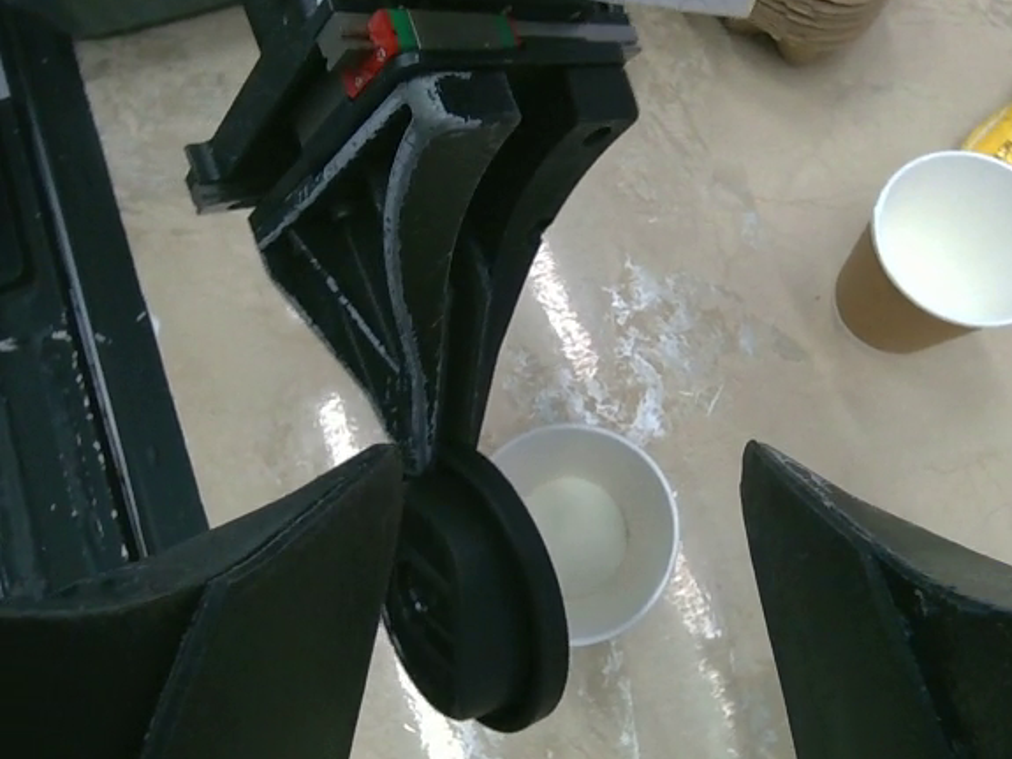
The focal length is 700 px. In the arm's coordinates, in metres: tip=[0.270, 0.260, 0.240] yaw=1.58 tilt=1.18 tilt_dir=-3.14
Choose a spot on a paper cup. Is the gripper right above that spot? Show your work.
Paper cup: pixel (595, 495)
Going straight down, the gripper lands at: (569, 539)
Offset right in the image: about 0.014 m
Offset up in the image: about 0.023 m
Image right, in the arm's axes = (cos(yaw), sin(yaw)) = (cos(1.58), sin(1.58)) = (-0.009, 1.000)
Image up, in the arm's axes = (-sin(yaw), cos(yaw)) = (-1.000, -0.009)
Move = offset right * image right + offset up * image up = 0.014 * (-0.009, 1.000) + 0.023 * (-1.000, -0.009) = (-0.023, 0.014) m
New position = tip + move = (0.270, 0.260) + (-0.023, 0.014) = (0.247, 0.274) m
Distance to move = sqrt((-0.023)^2 + 0.014^2) = 0.027 m
Lined up (within 0.02 m)? 0.027 >= 0.02, so no
